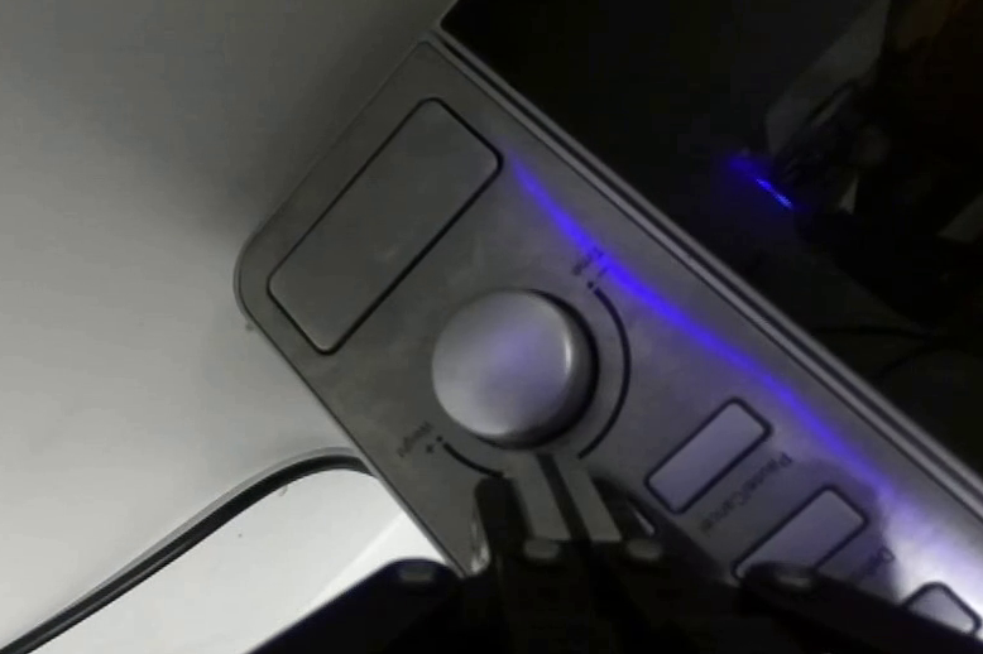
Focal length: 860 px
**Question:** Tell me how far into the scene the large rectangular button at [387, 225] sits, measured from the camera. A rough figure will do. Reply in plain English.
**Answer:** It's roughly 20 cm from the lens.

**Question:** Tell me how far into the scene the control panel at [475, 243] sits, measured from the camera. A rough figure will do. Reply in plain English.
**Answer:** It's roughly 19 cm from the lens.

**Question:** Tell me how far into the scene the lettering at [748, 489] sits, measured from the camera. A rough figure will do. Reply in plain English.
**Answer:** It's roughly 16 cm from the lens.

**Question:** Tell me how far into the scene the knob at [512, 365] sits, measured from the camera. A rough figure will do. Reply in plain English.
**Answer:** It's roughly 17 cm from the lens.

**Question:** Longest visible extent of the large rectangular button at [387, 225]? A rough figure will do. Reply in plain English.
**Answer:** 6 cm, roughly.

